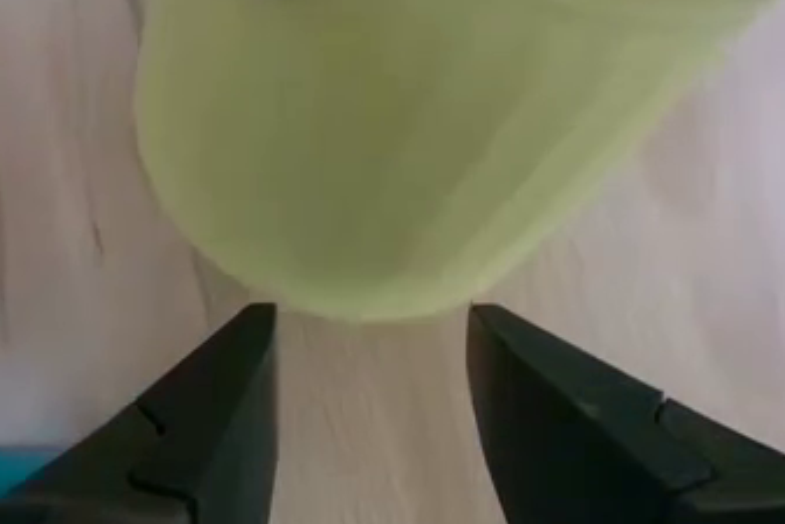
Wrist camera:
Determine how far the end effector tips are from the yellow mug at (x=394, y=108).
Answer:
1.5 inches
